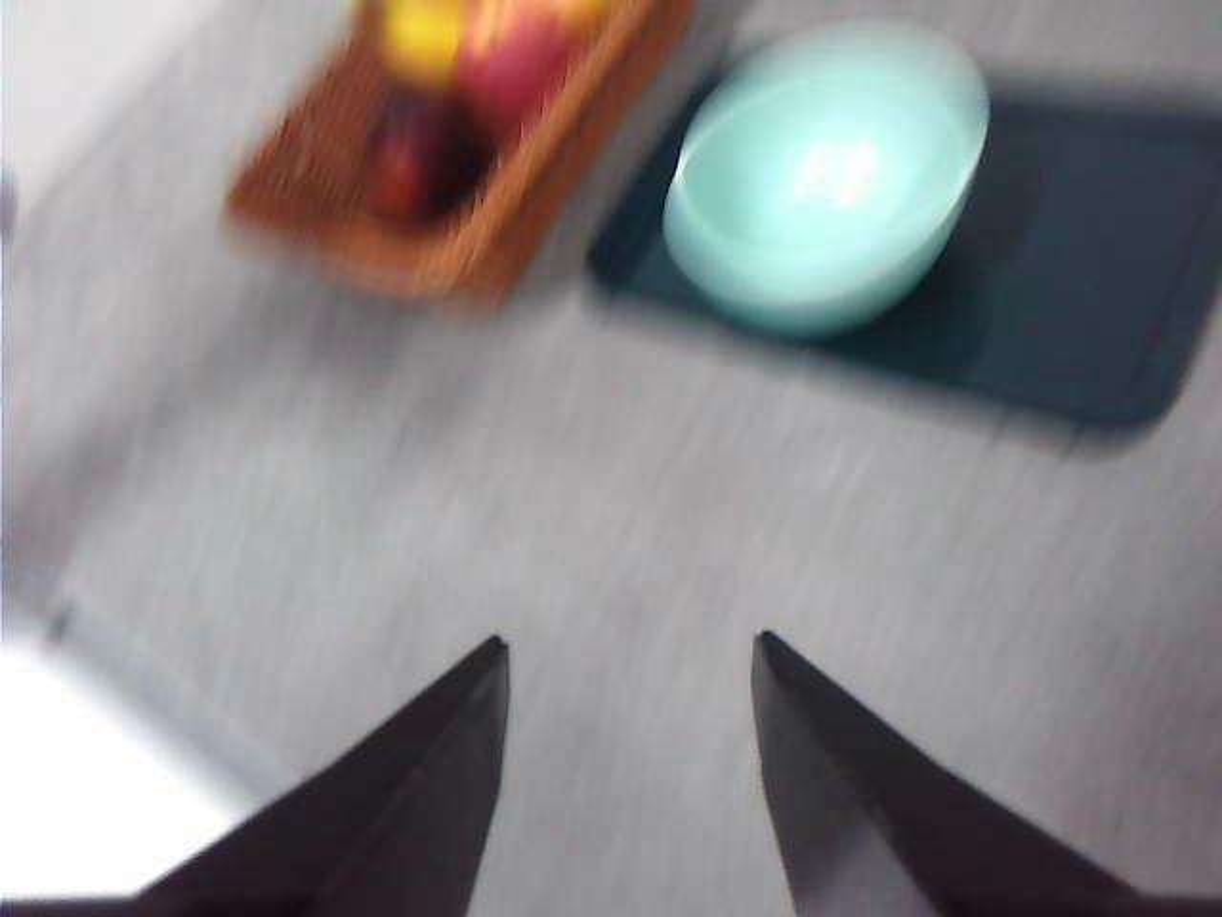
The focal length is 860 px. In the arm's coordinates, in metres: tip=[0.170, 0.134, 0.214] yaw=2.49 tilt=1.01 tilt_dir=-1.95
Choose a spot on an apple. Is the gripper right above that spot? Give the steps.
Apple: at (430, 151)
Where the gripper would land: (864, 868)
Gap right in the picture ~ -0.167 m
Gap up in the picture ~ 0.347 m
Picture right, in the arm's axes = (cos(yaw), sin(yaw)) = (cos(2.49), sin(2.49)) = (-0.795, 0.606)
Picture up, in the arm's axes = (-sin(yaw), cos(yaw)) = (-0.606, -0.795)
Move = gap right * picture right + gap up * picture up = -0.167 * (-0.795, 0.606) + 0.347 * (-0.606, -0.795) = (-0.078, -0.377) m
New position = tip + move = (0.170, 0.134) + (-0.078, -0.377) = (0.092, -0.243) m
Distance to move = sqrt((-0.078)**2 + (-0.377)**2) = 0.385 m
Lined up (within 0.02 m)? 0.385 >= 0.02, so no
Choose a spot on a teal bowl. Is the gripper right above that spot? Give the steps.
Teal bowl: at (829, 161)
Where the gripper would land: (864, 868)
Gap right in the picture ~ 0.031 m (as if seen from straight overhead; perspective puts the point's pixel left of the landing spot)
Gap up in the picture ~ 0.292 m
Picture right, in the arm's axes = (cos(yaw), sin(yaw)) = (cos(2.49), sin(2.49)) = (-0.795, 0.606)
Picture up, in the arm's axes = (-sin(yaw), cos(yaw)) = (-0.606, -0.795)
Move = gap right * picture right + gap up * picture up = 0.031 * (-0.795, 0.606) + 0.292 * (-0.606, -0.795) = (-0.202, -0.213) m
New position = tip + move = (0.170, 0.134) + (-0.202, -0.213) = (-0.032, -0.079) m
Distance to move = sqrt((-0.202)**2 + (-0.213)**2) = 0.294 m
Lined up (within 0.02 m)? 0.294 >= 0.02, so no
